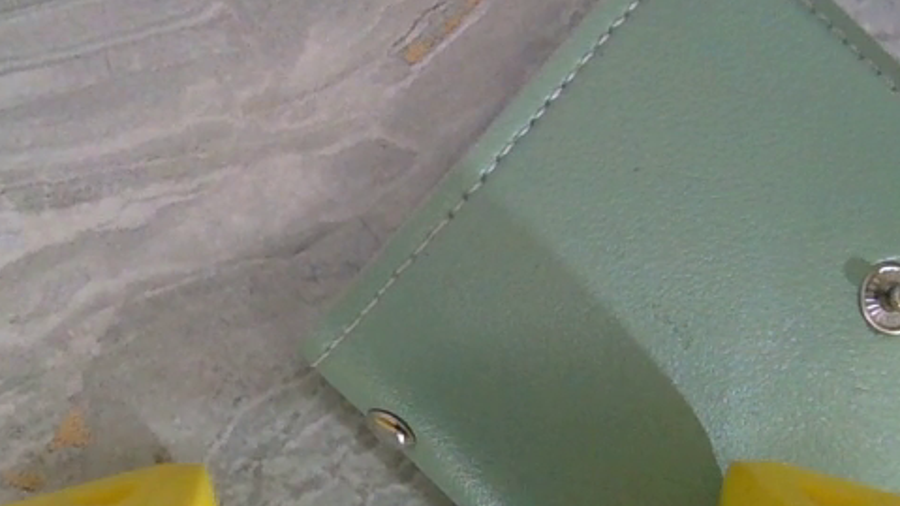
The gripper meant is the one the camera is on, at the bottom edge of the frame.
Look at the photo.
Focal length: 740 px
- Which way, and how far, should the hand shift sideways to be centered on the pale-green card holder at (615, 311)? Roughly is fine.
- Roughly 2 cm to the right for the pale-green card holder at (615, 311).
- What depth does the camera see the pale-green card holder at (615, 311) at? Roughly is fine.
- I'd say 9 cm.
